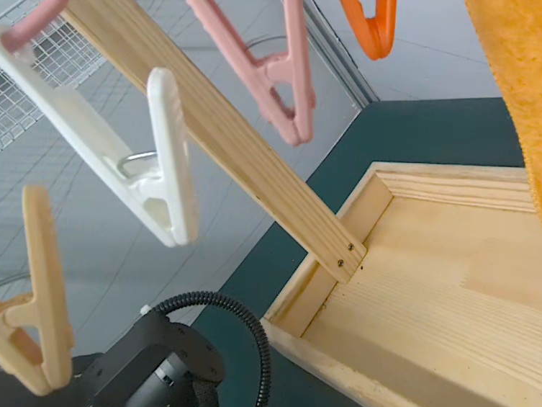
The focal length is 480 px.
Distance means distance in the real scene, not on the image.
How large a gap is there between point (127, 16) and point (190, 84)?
0.070 m

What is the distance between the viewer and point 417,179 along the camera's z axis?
554mm

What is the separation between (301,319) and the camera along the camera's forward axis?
1.853 feet

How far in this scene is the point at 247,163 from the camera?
49.6cm

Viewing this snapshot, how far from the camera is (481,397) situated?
365 millimetres

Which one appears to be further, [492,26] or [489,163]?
[489,163]

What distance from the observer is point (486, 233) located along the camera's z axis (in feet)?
1.542

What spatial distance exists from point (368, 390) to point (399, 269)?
0.535 feet

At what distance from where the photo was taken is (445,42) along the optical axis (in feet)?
2.089

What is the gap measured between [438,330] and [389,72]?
18.95 inches

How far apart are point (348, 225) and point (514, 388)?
0.278m

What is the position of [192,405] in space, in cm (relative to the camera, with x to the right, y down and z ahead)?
(-4.9, 13.1, 37.3)

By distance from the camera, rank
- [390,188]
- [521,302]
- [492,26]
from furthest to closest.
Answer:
[390,188] > [521,302] > [492,26]

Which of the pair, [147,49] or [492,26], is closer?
[492,26]

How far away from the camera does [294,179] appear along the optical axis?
52.4 cm

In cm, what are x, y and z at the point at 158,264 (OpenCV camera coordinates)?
(-15.3, 8.0, 79.1)

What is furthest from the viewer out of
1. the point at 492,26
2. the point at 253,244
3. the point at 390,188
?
the point at 253,244

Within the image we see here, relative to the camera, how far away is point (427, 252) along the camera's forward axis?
0.512m

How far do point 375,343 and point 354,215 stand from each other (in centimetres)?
16.2

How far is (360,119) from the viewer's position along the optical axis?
853 mm

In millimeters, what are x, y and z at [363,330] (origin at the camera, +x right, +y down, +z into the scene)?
(99, 122, 505)

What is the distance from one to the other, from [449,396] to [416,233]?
19.9 centimetres

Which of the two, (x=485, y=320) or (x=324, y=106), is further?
(x=324, y=106)
